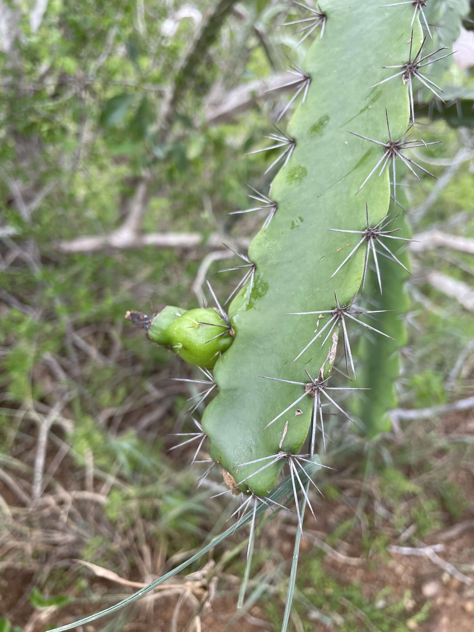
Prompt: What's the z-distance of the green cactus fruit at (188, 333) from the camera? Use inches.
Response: Close to 6.5 inches.

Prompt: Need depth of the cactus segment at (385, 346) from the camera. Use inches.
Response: Maybe 10.5 inches.

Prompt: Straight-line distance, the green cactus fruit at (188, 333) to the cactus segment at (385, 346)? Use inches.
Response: ~5.8 inches

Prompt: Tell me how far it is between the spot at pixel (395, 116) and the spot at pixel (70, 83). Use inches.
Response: Best guess: 9.9 inches.

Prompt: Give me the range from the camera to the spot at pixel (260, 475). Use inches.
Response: About 6.0 inches from the camera.

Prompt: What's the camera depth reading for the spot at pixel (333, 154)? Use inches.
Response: 6.6 inches.

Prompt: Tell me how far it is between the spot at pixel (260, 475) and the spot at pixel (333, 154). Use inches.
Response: They're about 4.7 inches apart.

